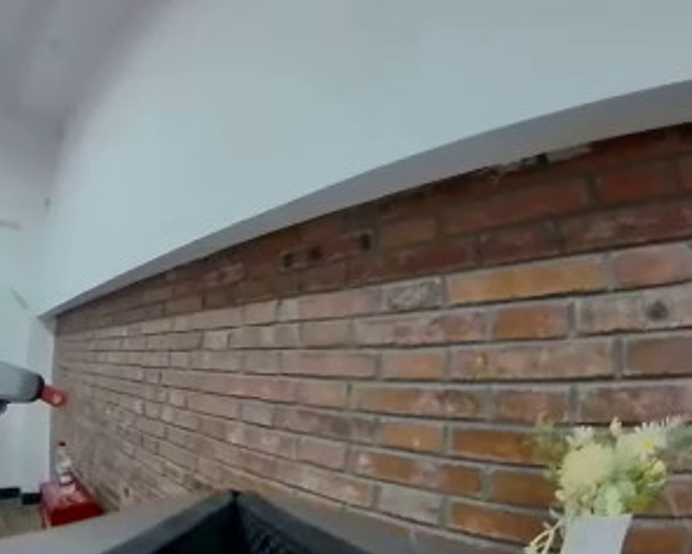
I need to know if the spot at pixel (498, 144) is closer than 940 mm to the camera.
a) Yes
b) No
a
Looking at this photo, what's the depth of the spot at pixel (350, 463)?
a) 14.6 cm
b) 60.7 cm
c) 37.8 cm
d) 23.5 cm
b
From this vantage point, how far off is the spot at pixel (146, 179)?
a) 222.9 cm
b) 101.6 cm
b
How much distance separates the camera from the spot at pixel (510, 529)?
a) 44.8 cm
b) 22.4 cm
a
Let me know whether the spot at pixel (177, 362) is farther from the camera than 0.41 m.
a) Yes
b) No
a
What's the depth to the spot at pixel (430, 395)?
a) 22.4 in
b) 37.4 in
a
